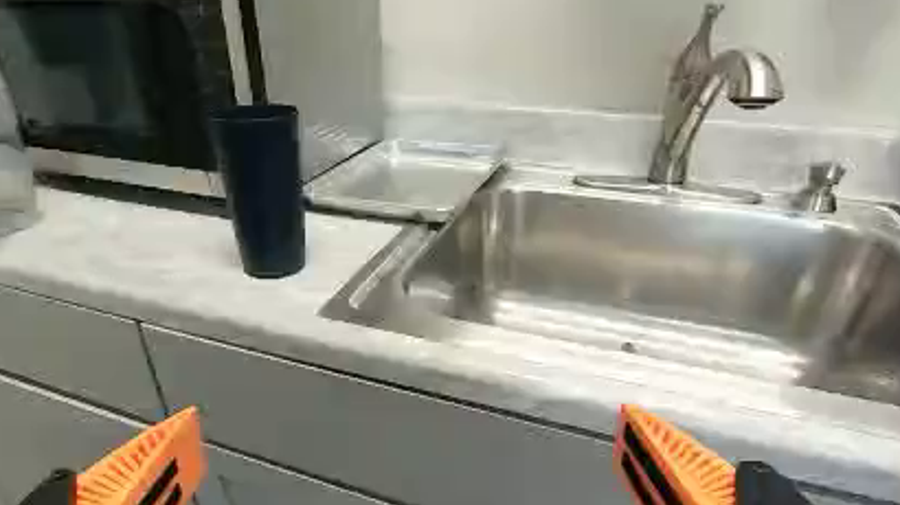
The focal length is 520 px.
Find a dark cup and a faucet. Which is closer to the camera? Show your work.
Dark cup: at (264, 189), depth ≈ 51.5 cm
Faucet: at (692, 108), depth ≈ 68.1 cm
Compare the depths: 51.5 < 68.1
Answer: dark cup
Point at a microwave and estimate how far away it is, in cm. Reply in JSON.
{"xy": [145, 62], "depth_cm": 63.8}
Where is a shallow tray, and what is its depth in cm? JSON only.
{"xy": [407, 183], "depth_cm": 82.1}
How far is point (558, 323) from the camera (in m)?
0.836
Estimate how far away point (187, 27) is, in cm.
58.8
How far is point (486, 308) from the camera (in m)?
0.851
